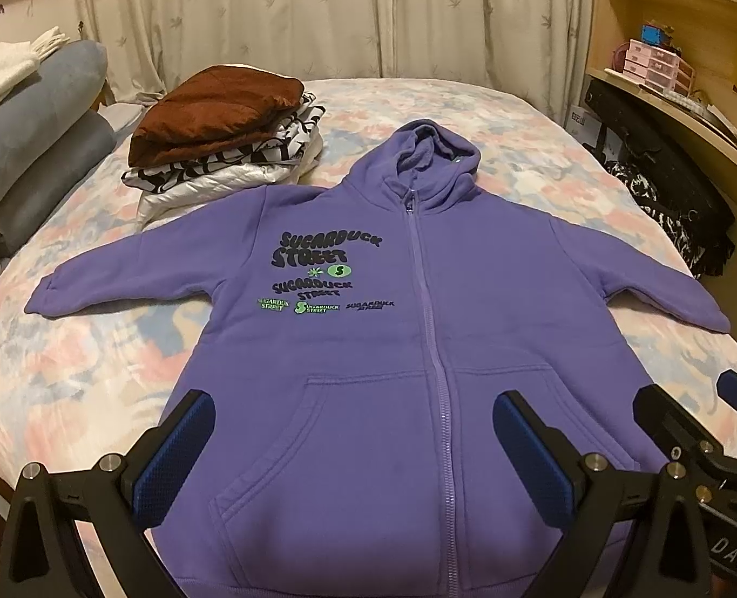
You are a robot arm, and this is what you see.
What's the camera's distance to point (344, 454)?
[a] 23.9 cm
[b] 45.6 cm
a
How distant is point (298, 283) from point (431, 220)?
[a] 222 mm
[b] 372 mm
a
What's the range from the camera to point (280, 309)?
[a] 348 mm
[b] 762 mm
a
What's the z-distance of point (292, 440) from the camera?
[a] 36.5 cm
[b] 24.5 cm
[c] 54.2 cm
b
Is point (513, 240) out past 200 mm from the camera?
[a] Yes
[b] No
a
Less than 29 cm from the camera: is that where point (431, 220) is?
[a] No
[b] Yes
a
